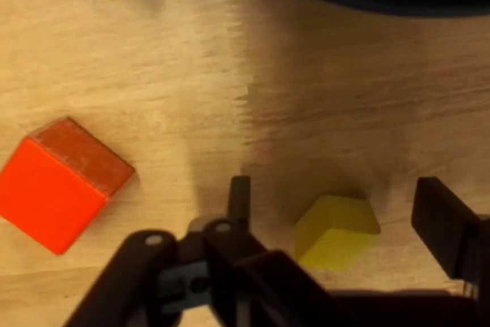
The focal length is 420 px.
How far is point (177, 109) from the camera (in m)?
0.168
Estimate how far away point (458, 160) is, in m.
0.170
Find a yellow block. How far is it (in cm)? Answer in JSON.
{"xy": [336, 233], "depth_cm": 15.3}
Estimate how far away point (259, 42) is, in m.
0.157
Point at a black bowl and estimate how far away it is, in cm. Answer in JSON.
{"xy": [426, 8], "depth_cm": 8.8}
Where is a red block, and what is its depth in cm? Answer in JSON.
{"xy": [54, 185], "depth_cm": 15.3}
